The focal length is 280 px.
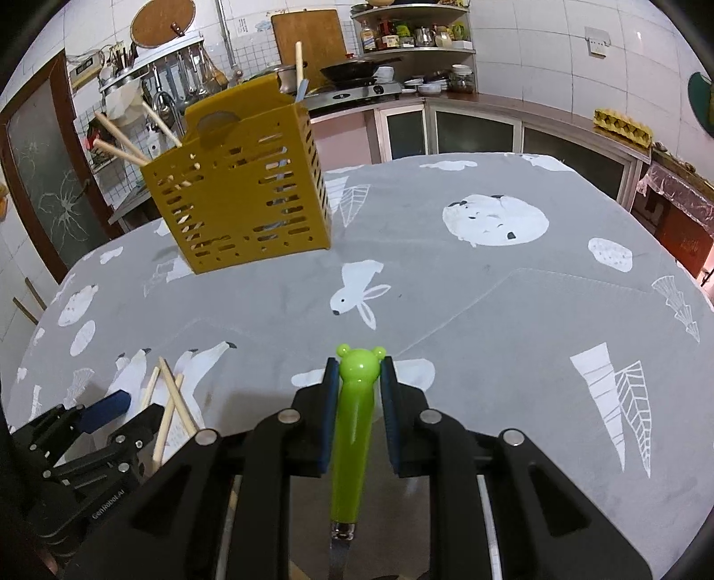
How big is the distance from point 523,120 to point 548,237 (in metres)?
0.98

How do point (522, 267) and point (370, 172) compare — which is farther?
point (370, 172)

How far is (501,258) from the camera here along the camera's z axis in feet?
0.65

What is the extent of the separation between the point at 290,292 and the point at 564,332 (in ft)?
0.65

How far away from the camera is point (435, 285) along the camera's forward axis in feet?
0.62

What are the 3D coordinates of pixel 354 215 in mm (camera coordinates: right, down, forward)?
(-4, -78, 271)

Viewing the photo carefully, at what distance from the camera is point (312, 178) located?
0.666 ft

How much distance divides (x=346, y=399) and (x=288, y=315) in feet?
0.33

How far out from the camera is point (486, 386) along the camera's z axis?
13.0 cm

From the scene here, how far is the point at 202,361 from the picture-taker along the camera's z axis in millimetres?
171

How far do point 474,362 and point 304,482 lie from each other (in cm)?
11.1

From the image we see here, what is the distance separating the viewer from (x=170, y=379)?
6.36 inches

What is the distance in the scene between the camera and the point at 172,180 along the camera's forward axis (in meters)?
0.18

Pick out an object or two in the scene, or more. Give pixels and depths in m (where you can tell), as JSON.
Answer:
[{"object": "green bear-headed utensil handle", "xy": [355, 428], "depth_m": 0.102}, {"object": "egg carton", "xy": [623, 123]}, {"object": "grey cloth", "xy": [491, 290], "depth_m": 0.176}]

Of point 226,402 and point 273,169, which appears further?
point 273,169

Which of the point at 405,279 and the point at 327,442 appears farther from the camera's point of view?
the point at 405,279

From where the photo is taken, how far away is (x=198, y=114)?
0.20 meters

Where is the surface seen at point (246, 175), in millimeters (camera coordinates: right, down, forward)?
(-88, -94, 192)
